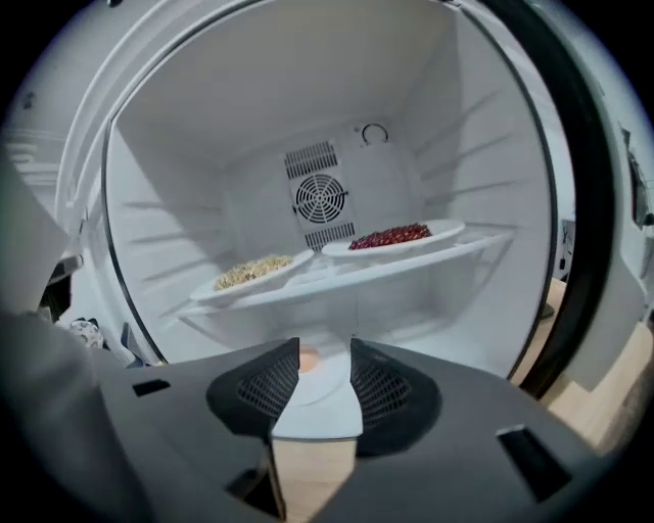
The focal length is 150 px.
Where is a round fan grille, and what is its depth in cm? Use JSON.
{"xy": [321, 195], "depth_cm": 24.7}
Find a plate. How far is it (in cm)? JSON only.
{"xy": [228, 293], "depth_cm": 10.9}
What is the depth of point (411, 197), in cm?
24.1
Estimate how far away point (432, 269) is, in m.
0.251
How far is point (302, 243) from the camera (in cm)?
27.5
